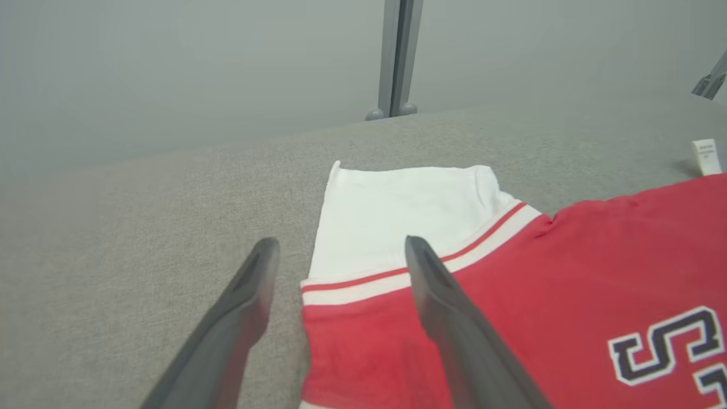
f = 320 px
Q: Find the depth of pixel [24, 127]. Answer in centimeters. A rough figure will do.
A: 46 cm
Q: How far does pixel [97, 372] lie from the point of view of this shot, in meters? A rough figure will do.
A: 0.15 m
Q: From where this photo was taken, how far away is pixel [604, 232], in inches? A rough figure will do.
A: 8 in
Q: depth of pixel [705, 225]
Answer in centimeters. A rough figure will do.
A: 22 cm
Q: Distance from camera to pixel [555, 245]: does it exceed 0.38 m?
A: No
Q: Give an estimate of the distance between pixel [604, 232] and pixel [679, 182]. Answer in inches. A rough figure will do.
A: 5 in
